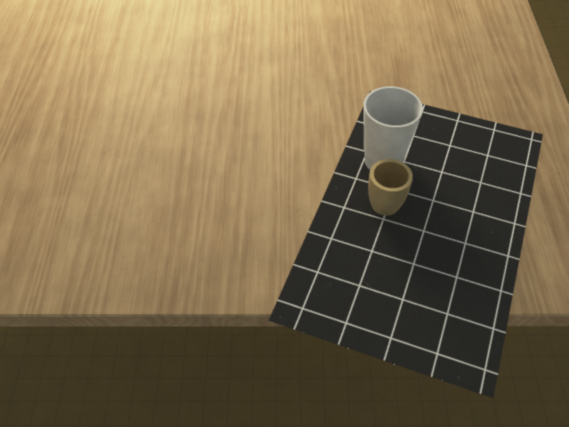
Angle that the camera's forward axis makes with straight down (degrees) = 37
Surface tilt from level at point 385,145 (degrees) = 84
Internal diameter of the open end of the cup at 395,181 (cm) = 4.3
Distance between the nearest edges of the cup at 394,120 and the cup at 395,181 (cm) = 1.9
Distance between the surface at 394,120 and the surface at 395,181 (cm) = 9.1
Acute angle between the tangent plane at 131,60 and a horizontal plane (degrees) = 0
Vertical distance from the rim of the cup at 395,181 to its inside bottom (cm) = 5.8
